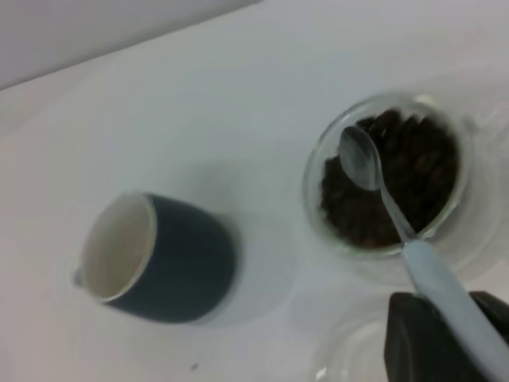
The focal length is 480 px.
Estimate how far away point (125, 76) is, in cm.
58.0
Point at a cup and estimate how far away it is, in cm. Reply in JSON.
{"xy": [157, 258], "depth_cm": 31.9}
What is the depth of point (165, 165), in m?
0.478
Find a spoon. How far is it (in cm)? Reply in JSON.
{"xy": [471, 336], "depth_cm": 11.8}
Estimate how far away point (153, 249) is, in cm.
31.6
